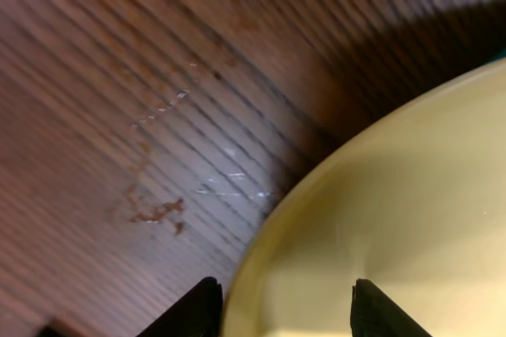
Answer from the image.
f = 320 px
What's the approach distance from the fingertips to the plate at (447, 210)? 1.5 centimeters
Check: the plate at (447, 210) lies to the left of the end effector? Nope
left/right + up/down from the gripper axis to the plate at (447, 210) 5.1 centimeters to the right, 2.0 centimeters up
